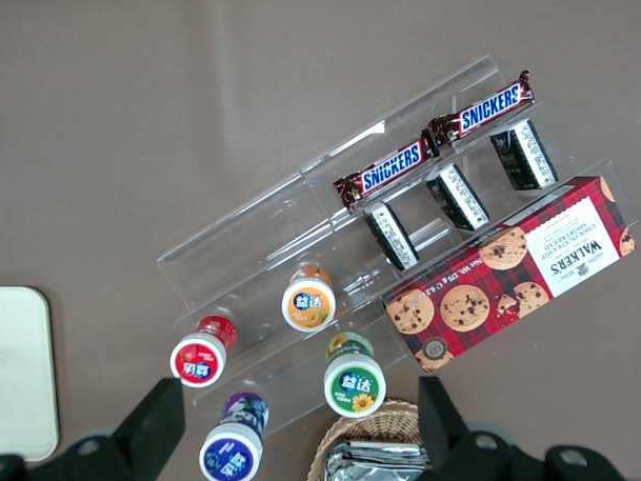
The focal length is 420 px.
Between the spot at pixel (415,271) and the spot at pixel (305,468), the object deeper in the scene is the spot at pixel (305,468).
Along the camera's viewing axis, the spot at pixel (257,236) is 575 mm out.
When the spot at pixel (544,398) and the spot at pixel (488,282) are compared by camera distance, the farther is the spot at pixel (544,398).
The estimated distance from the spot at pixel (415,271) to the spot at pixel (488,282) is 78 mm.
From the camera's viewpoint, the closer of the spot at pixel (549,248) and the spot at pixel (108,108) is the spot at pixel (549,248).
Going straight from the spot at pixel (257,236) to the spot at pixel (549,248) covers 355 mm.
